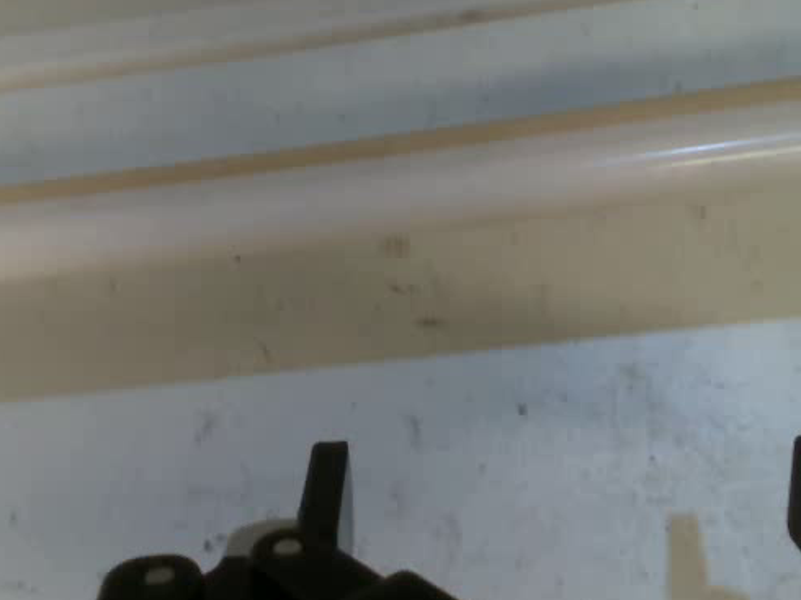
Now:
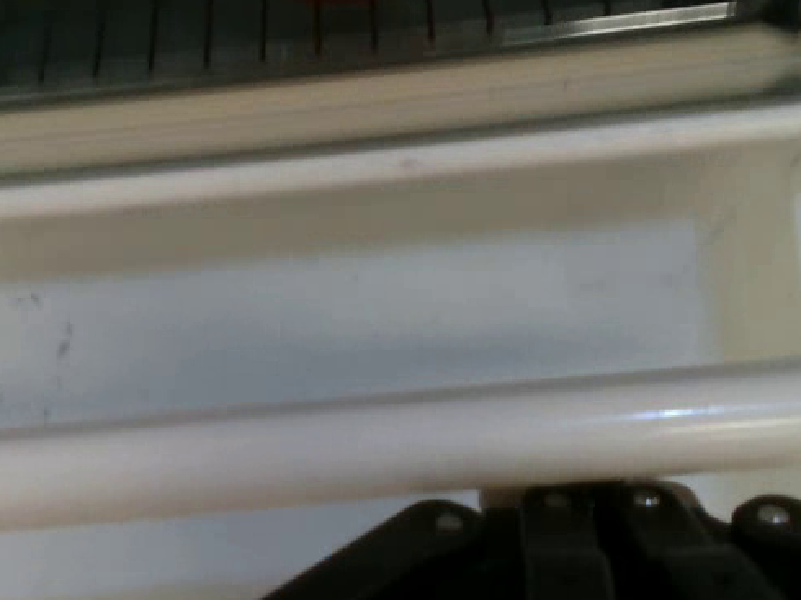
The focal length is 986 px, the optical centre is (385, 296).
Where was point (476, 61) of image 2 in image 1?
out of view
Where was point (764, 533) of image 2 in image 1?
on the gripper
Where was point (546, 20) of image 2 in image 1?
out of view
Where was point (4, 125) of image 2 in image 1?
out of view
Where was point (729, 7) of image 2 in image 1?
out of view
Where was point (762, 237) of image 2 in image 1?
out of view
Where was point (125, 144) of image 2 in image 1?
out of view
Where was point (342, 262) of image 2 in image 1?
out of view
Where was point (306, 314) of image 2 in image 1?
out of view
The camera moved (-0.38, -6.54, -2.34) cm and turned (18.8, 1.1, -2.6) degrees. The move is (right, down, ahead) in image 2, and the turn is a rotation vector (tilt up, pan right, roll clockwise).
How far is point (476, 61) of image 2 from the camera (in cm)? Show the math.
Match in image 1: out of view, so can't triangulate
Depth by eye ~ 42.1 cm
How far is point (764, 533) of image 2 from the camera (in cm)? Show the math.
Match in image 1: it moves with the camera, so can't triangulate
Depth by eye ~ 12.9 cm
